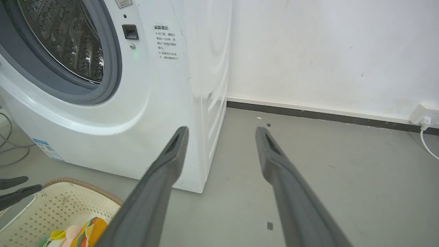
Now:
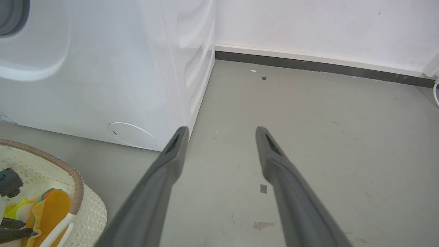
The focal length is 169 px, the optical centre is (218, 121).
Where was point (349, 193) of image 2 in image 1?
[346, 232]
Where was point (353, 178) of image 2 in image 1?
[349, 218]
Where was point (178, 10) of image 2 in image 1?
[207, 92]
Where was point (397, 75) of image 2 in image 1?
[386, 122]
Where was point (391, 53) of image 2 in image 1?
[378, 104]
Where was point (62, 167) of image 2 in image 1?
[116, 202]
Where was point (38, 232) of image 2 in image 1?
out of view
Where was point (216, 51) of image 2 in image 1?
[228, 101]
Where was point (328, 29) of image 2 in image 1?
[320, 87]
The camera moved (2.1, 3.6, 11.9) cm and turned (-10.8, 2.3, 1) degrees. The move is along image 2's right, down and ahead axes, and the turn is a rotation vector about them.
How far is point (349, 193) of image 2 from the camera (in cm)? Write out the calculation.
In image 1: (346, 232)
Lens distortion: too large to triangulate
Depth by eye ≈ 41.6 cm
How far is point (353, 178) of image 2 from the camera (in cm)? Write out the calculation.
In image 1: (349, 218)
Lens distortion: too large to triangulate
Depth by eye ≈ 44.1 cm
